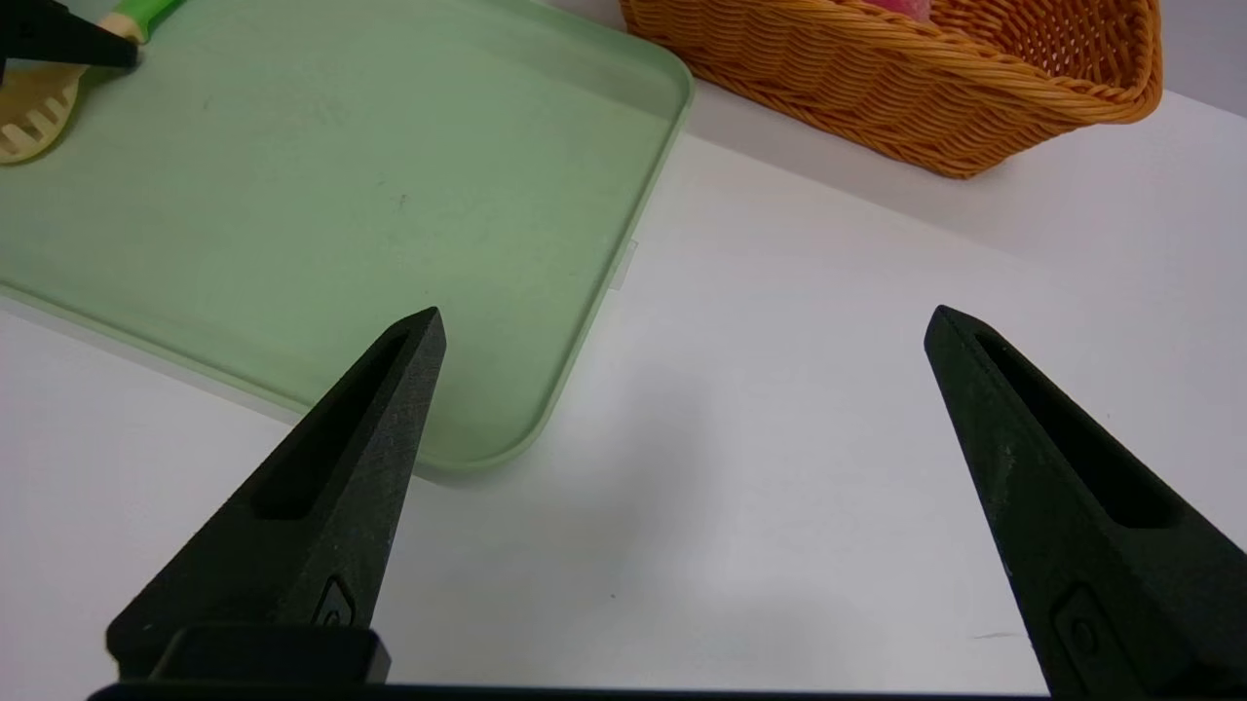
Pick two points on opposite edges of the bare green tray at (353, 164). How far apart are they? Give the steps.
True size ~ 26.3 cm
Edges: (111, 81), (608, 282)
Apparent size = sqrt((608 - 111)**2 + (282 - 81)**2) = 536 px
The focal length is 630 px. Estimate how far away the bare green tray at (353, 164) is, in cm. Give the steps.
Distance from the camera = focal length * true size / apparent size = 630 * 26.3 / 536 = 30.9 cm
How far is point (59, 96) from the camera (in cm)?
28.3
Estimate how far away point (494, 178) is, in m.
0.314
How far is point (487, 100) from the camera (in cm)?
33.7
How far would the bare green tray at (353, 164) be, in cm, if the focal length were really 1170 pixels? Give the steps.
Distance from the camera = focal length * true size / apparent size = 1170 * 26.3 / 536 = 57.4 cm
